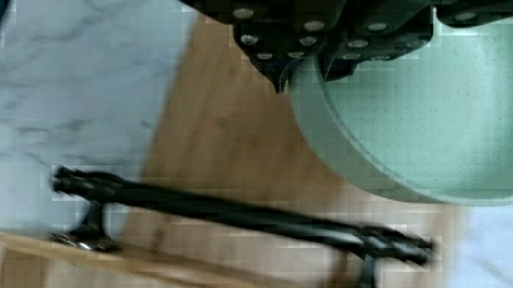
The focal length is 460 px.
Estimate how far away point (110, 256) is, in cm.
34.8
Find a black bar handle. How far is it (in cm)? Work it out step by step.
Pixel: (380, 242)
Edges: (53, 179), (432, 253)
Span in pixels = sqrt((432 - 53)**2 + (253 - 179)**2) = 386 px
Actual span ~ 30.6 cm
Distance from the camera = focal length * actual span / span in pixels = 460 * 30.6 / 386 = 36.5 cm
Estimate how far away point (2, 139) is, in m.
0.499
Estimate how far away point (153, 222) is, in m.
0.447
